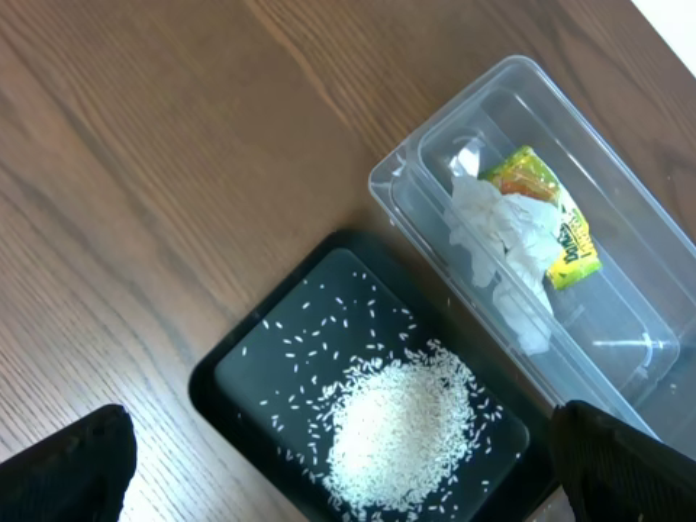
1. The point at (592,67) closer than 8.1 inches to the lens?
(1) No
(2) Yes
1
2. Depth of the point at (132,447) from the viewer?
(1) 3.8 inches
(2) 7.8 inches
1
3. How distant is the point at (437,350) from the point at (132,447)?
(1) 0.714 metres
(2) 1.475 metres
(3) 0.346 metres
3
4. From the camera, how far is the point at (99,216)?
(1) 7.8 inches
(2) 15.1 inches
2
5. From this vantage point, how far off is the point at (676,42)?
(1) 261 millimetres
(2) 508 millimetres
2
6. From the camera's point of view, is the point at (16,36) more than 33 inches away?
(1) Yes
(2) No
2
